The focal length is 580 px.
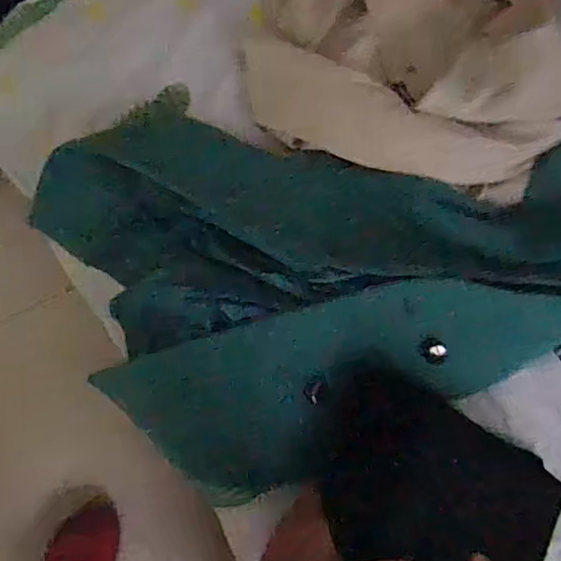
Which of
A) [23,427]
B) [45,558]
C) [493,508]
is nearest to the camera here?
[493,508]

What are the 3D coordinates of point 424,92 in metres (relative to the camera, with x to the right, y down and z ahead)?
(0.149, -0.194, 0.583)

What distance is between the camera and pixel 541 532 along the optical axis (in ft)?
1.859

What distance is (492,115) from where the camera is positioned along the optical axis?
22.79 inches

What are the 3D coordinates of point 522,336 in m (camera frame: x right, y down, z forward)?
(0.257, 0.058, 0.623)

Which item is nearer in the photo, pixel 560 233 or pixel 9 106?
pixel 560 233

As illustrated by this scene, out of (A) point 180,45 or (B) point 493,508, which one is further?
(A) point 180,45

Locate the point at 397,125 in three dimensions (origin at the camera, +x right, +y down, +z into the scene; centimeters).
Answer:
(12.3, -16.3, 59.8)

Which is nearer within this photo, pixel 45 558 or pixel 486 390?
pixel 486 390

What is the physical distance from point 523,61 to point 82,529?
104.6cm

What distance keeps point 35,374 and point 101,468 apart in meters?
0.282

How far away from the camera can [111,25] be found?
25.55 inches

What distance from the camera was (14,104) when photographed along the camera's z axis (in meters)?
0.664

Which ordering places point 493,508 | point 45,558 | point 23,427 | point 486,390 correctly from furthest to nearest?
point 23,427
point 45,558
point 486,390
point 493,508

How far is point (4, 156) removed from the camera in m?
0.694

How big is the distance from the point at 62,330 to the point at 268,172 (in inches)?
40.77

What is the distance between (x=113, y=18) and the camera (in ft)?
2.137

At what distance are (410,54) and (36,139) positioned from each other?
16.82 inches

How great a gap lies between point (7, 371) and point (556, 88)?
4.399 ft

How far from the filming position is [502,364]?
624 millimetres

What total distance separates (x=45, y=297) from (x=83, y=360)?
18.5cm

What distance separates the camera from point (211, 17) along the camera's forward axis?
654 mm

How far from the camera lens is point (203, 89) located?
0.643 metres
